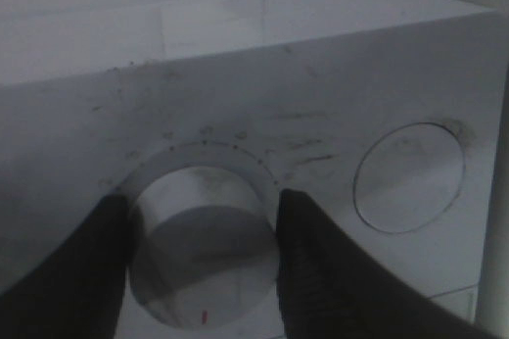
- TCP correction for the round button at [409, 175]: right 61 mm, then up 1 mm
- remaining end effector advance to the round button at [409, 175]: 23 mm
